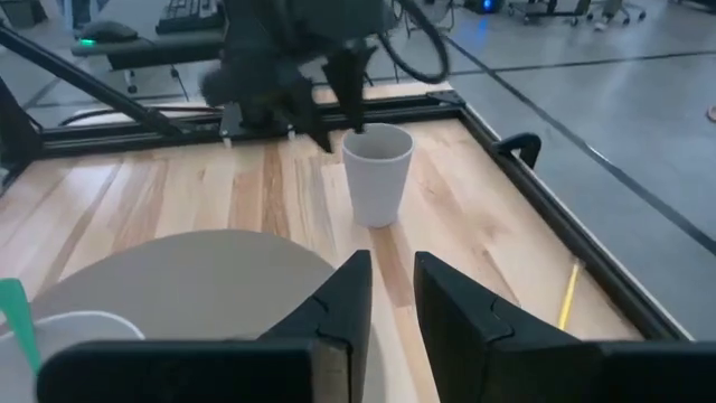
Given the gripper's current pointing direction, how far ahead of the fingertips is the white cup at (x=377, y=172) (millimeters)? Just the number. 280
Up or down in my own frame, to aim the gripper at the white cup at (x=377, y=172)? down
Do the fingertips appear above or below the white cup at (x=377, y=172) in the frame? below
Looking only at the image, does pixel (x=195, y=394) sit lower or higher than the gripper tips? lower
